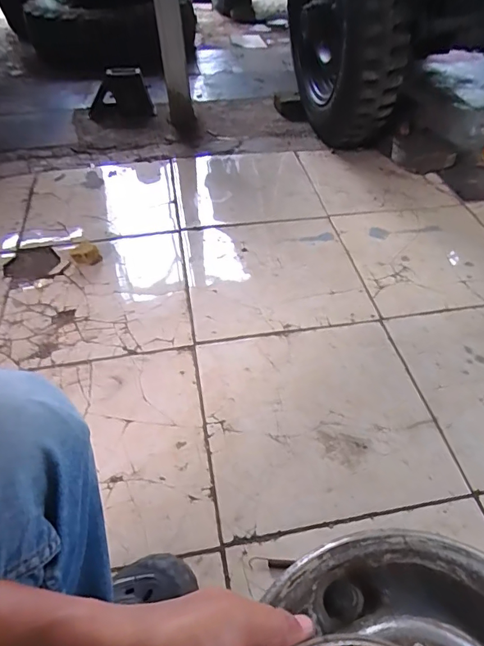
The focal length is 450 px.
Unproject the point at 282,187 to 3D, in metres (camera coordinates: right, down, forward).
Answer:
(0.127, -0.410, 1.390)

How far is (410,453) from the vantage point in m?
0.73

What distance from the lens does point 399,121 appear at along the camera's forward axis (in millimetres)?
1418

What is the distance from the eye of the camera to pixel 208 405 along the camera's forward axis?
80.9cm

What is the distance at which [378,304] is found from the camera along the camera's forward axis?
1001 mm

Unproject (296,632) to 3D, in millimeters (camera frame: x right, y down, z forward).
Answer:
(29, 167, 232)

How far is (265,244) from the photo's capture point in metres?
1.15

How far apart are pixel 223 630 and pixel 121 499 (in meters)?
0.54

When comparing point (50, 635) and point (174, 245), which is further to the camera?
point (174, 245)

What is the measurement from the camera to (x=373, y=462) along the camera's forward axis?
2.369ft

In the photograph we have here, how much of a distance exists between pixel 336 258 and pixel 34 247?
752 mm

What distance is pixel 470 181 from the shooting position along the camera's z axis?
4.462 ft

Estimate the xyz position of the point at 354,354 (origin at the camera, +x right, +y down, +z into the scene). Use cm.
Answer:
(22.7, 6.5, 88.9)

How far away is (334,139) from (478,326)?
77.8 centimetres

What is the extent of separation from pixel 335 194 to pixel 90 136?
0.88 m

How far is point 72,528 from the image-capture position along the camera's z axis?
12.80 inches

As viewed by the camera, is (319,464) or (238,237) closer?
(319,464)

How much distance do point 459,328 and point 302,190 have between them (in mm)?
655

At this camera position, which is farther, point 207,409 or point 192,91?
point 192,91

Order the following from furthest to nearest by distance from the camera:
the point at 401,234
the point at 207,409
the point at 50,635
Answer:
the point at 401,234 > the point at 207,409 > the point at 50,635

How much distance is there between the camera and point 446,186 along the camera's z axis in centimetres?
132.9

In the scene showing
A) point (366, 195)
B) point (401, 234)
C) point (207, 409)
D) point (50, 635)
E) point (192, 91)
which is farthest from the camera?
point (192, 91)

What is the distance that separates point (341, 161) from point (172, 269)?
0.69m
